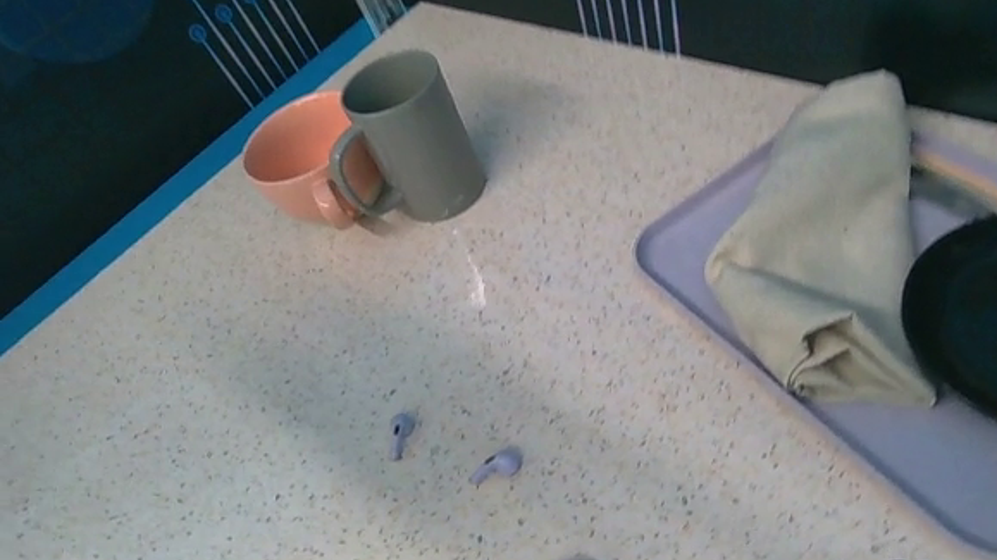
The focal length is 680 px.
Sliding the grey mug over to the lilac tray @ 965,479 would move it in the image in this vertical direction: down.
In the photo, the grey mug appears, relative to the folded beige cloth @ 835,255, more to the left.
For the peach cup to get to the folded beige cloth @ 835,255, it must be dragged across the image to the right.
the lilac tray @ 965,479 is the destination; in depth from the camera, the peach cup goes closer
